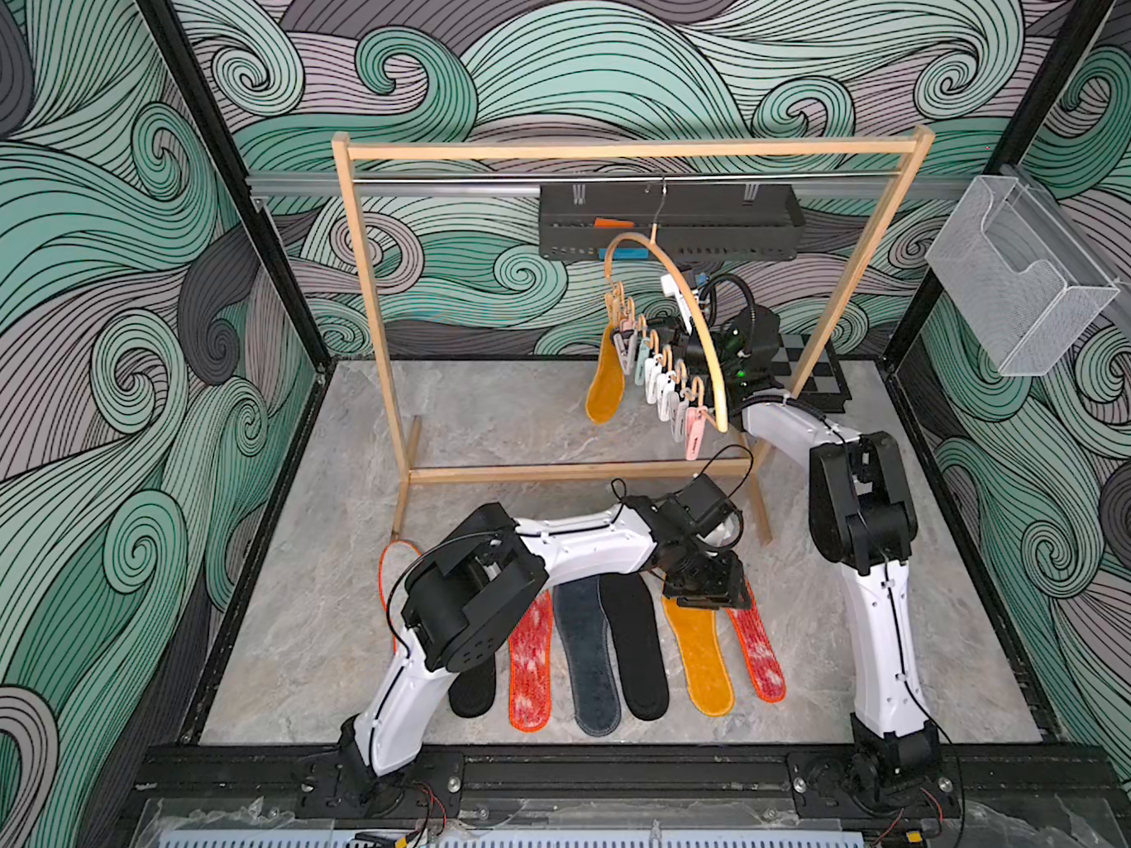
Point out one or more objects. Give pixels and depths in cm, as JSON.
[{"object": "white slotted cable duct", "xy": [820, 846], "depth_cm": 71.3}]
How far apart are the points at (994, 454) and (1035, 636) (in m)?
0.28
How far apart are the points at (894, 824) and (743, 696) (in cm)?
21.2
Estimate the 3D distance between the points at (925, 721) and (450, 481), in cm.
74.1
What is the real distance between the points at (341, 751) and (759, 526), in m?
0.67
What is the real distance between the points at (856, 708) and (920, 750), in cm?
6.9
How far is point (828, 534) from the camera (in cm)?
63.5
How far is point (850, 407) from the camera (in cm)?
115.2
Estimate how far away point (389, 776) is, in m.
0.63
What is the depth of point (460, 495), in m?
1.03
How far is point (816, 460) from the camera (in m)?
0.63
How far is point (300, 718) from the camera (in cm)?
80.5
